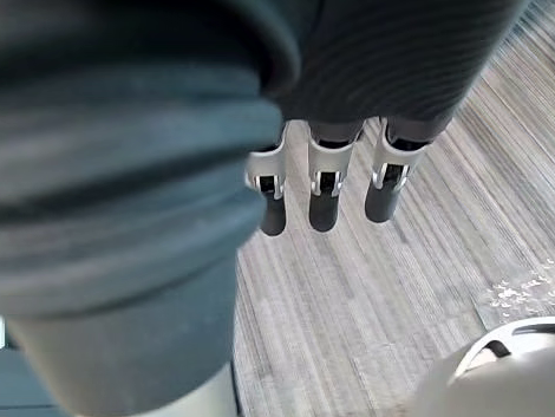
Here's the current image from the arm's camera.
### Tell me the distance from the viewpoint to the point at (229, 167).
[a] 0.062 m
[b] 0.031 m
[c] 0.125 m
a

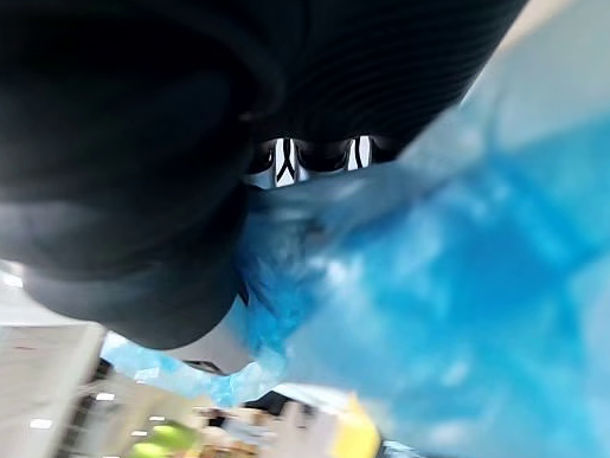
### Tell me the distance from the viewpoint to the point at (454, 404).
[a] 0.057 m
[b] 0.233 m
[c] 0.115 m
c

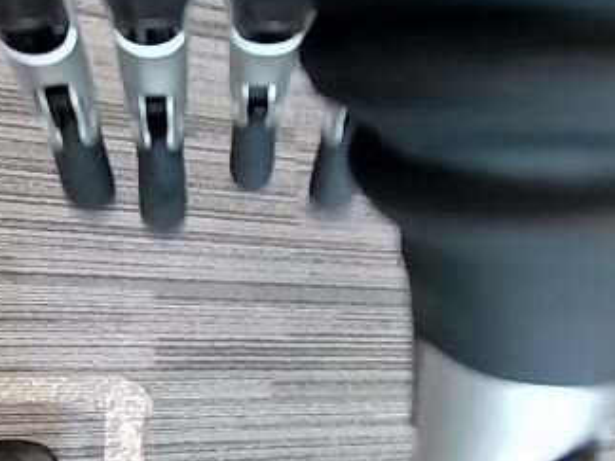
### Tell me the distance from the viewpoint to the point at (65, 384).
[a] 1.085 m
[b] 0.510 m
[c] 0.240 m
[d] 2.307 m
b

